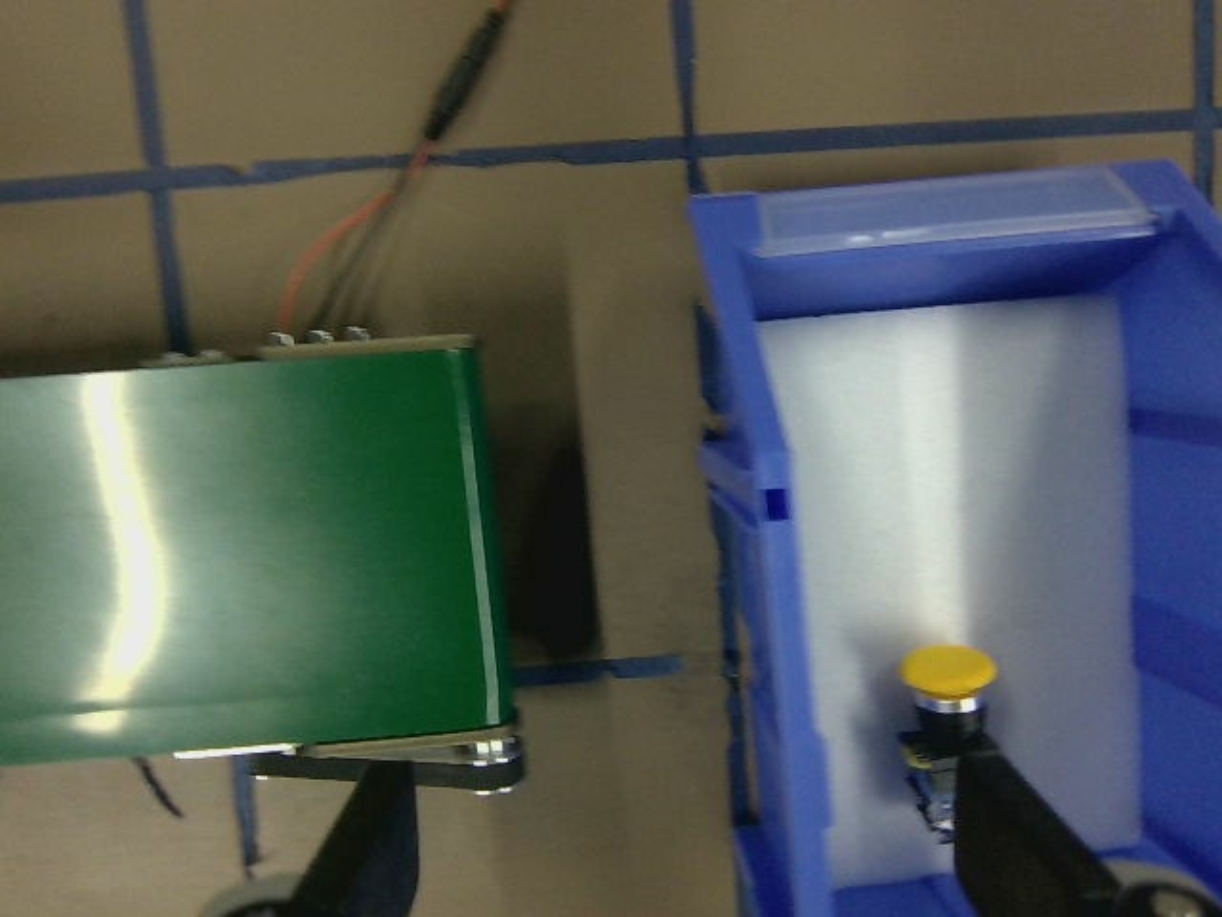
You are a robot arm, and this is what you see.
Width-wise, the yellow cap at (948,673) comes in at 3.9cm.
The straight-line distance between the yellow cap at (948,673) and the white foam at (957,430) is 10.5cm.
